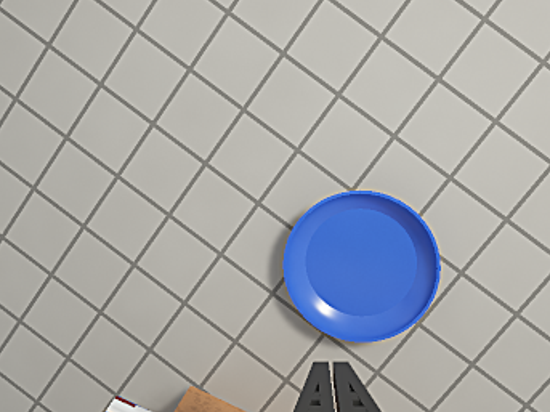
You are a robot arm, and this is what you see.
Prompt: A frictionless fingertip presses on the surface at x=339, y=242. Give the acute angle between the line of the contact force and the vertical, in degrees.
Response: 0

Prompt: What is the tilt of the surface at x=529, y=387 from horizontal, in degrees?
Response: 0

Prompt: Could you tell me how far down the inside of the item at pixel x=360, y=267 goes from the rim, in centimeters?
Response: 0.6

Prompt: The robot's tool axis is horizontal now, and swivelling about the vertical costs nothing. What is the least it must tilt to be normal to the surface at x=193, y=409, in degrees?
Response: 0

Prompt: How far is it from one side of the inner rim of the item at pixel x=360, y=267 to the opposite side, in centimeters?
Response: 5.1

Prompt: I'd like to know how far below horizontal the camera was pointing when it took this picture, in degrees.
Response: 78

